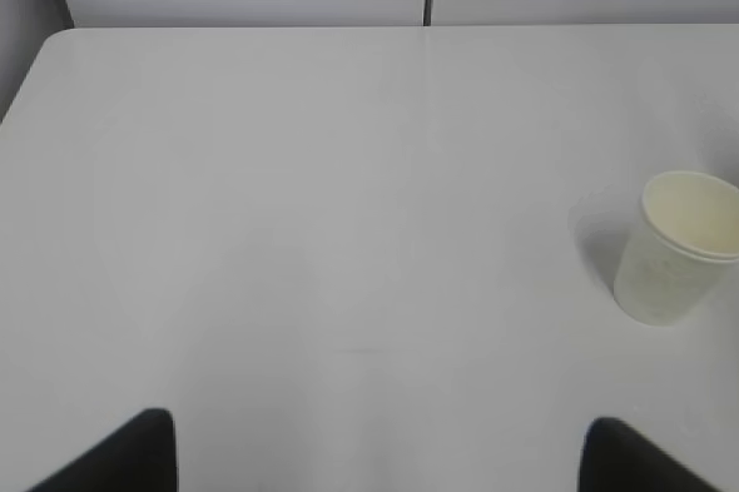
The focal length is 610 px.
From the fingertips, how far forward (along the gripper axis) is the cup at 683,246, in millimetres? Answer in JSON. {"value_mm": 250}
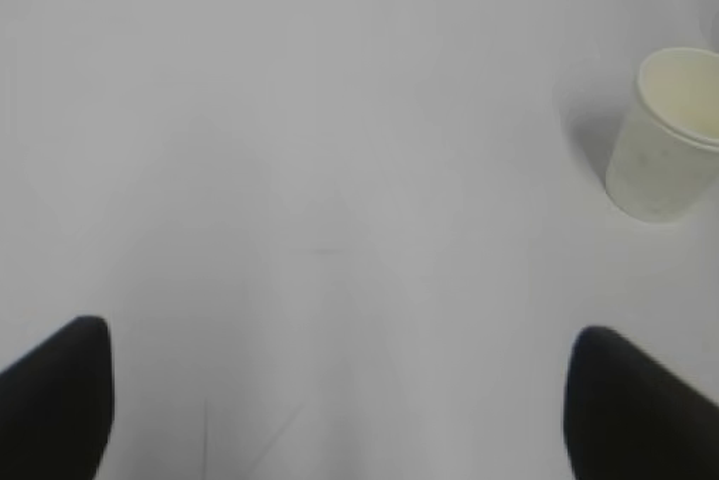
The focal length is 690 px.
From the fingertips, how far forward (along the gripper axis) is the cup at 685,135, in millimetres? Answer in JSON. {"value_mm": 250}
